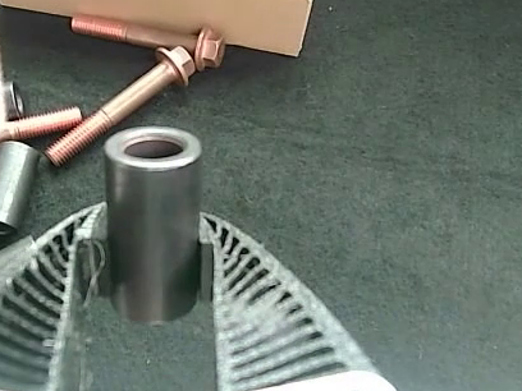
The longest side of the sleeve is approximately 0.041 m.
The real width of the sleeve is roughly 0.018 m.
